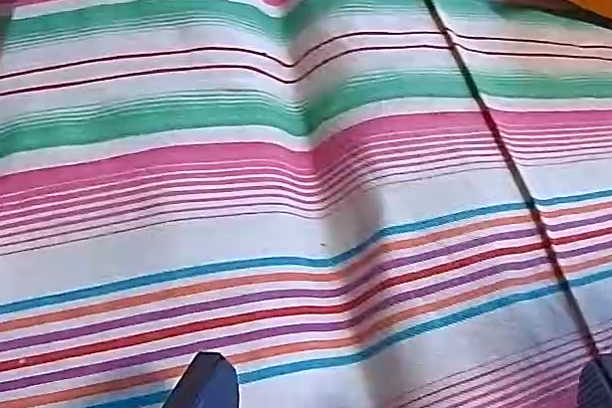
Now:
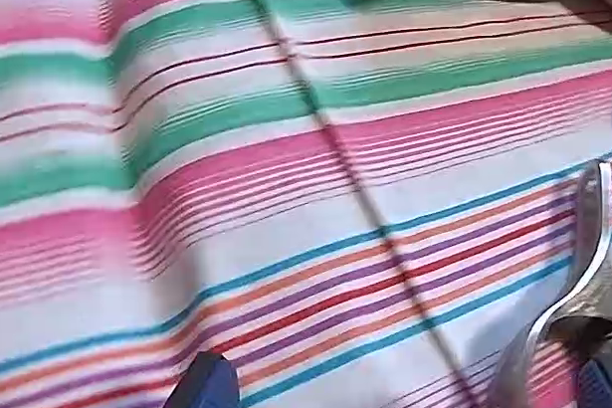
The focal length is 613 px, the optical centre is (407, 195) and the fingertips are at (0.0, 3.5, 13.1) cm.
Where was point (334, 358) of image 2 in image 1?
[490, 302]
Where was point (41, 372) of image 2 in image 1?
[221, 283]
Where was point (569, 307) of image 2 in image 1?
out of view
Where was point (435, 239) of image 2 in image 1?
[569, 218]
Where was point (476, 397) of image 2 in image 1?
[600, 352]
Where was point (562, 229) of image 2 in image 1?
out of view
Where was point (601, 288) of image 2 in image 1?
out of view
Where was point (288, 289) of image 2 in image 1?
[453, 238]
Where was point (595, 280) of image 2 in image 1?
out of view
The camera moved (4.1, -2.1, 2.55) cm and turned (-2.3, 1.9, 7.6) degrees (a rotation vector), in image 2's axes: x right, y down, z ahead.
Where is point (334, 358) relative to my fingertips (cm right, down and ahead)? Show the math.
In image 1: (490, 302)
Lens distortion: small
Corrected for the turn = (490, 302) rotated by (2.3, -1.9, -7.6) degrees = (481, 266)
Shift in x = 481 − 334 = 147 px
Pixels from centre = 481 − 407 = 74 px
Depth = (focal length × move right − pixels from centre × move ahead) / shift = (613 × 4.1 − 74 × 2.55) / 147 = (2513.3 − 188.7) / 147 = 2324.6 / 147 = 15.8 cm
Right of the camera = (x − centre x) × depth / focal length = (334 − 407) × 15.8 / 613 = -1.9 cm
Down from the camera = (y − centre y) × depth / focal length = (358 − 195) × 15.8 / 613 = 4.2 cm
Offset = (right, down, depth) − fingertips = (-1.9, 4.2, 15.8) − (0.0, 3.5, 13.1) = (-1.9, 0.7, 2.7) cm
Between the fingers? no
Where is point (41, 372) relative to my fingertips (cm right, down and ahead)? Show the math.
In image 1: (221, 283)
Lens distortion: too large to triangulate
Estimated depth ≈ 13.0 cm
Right of the camera ≈ -9.2 cm
Down from the camera ≈ 4.5 cm
Offset = (right, down, depth) − fingertips = (-9.2, 4.5, 13.0) − (0.0, 3.5, 13.1) = (-9.2, 1.0, -0.1) cm
Between the fingers? no
